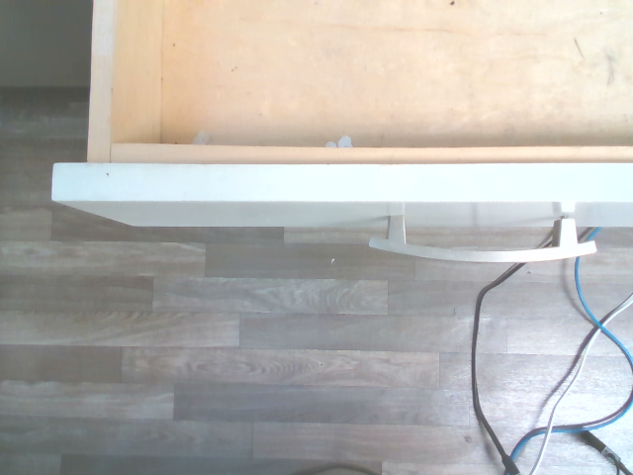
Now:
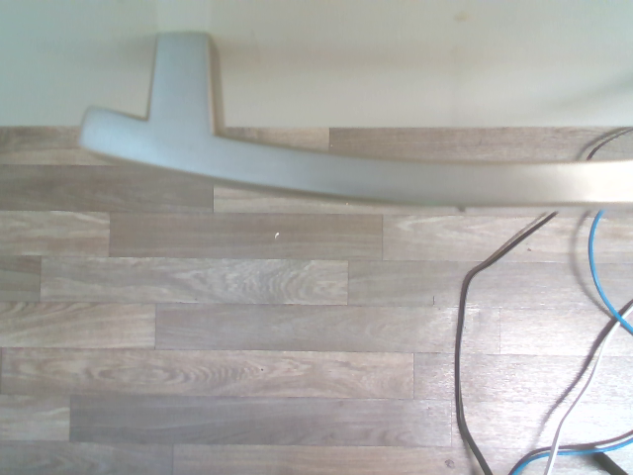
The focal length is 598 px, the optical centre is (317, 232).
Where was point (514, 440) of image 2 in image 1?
[519, 421]
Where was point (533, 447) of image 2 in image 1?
[533, 427]
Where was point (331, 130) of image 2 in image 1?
hidden
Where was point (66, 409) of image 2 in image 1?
[171, 394]
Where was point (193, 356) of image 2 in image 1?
[268, 354]
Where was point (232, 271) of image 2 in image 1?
[298, 288]
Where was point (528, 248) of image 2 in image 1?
[528, 271]
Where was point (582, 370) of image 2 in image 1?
[571, 366]
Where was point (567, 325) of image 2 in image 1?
[559, 331]
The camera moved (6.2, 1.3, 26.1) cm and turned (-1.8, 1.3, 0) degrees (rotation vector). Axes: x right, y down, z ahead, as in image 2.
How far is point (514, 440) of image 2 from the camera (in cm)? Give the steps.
In image 1: (519, 421)
Lens distortion: small
With the camera's turn undone = (519, 421) rotated by (1.8, -1.3, 0) degrees = (502, 399)
Shift in y = 399 - 440 = -41 px
Pixels from centre = 399 - 232 = 167 px
Depth = (focal length * move down - pixels from centre * move ahead) / shift = (598 * 1.3 - 167 * 26.1) / (-41) = (777.4 - 4358.7) / (-41) = -3581.3 / (-41) = 87.3 cm
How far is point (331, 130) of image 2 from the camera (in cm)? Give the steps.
In image 1: hidden, so can't triangulate
Estimated depth ~ 88.3 cm
